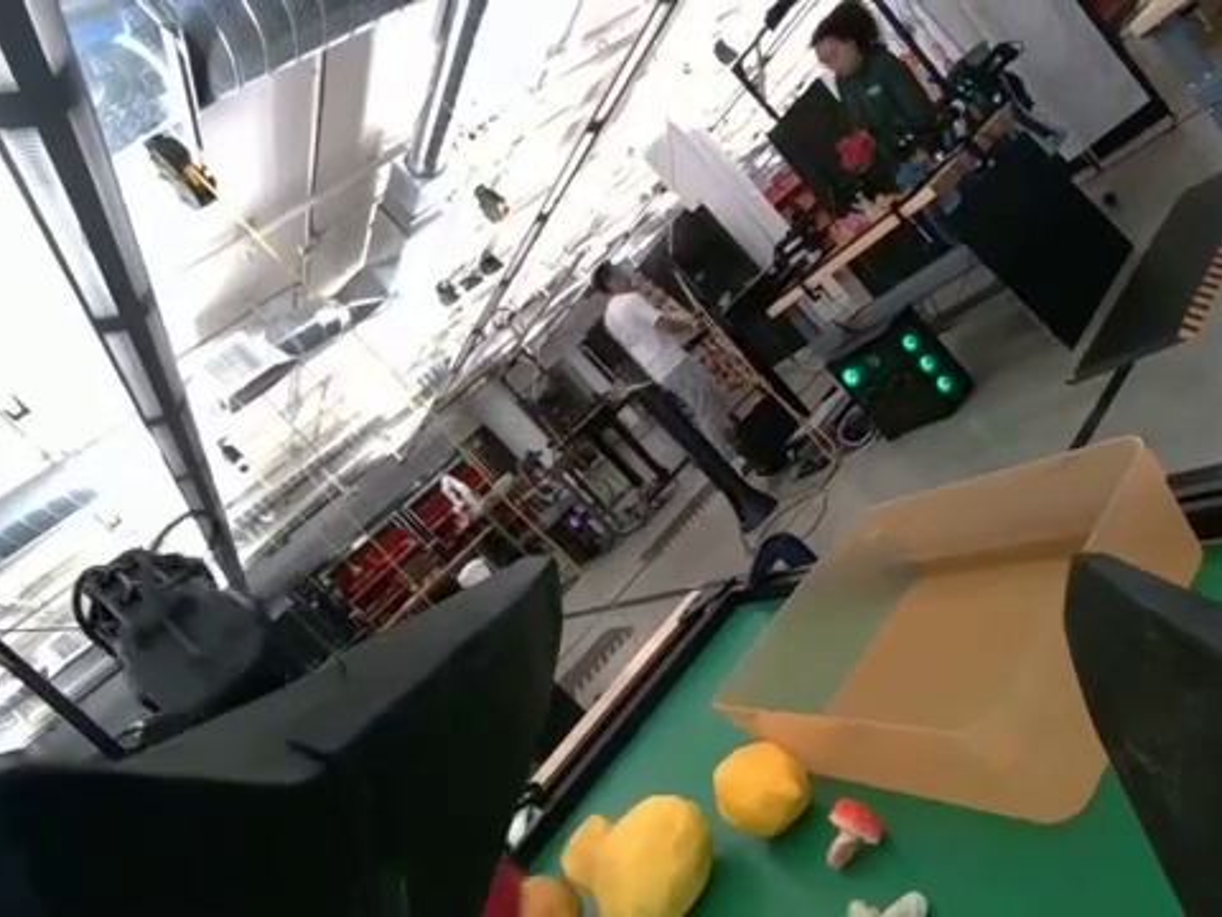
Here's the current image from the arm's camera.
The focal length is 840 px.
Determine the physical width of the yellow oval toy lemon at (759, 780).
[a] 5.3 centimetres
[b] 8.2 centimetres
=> [a] 5.3 centimetres
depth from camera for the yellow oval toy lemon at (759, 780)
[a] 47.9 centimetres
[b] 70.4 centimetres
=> [a] 47.9 centimetres
